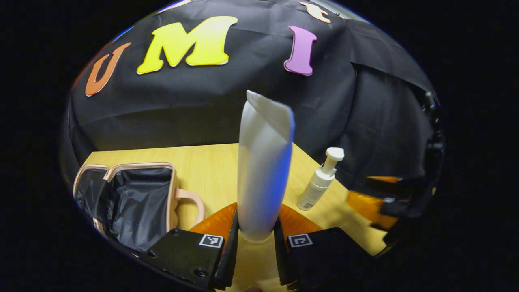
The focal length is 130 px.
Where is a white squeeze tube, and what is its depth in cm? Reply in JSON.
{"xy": [263, 162], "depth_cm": 7.2}
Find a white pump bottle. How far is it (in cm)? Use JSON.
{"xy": [318, 186], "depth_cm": 21.4}
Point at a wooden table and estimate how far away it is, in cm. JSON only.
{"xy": [211, 166], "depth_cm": 37.8}
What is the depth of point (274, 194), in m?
0.079
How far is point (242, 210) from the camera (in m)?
0.092
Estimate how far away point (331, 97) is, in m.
0.520
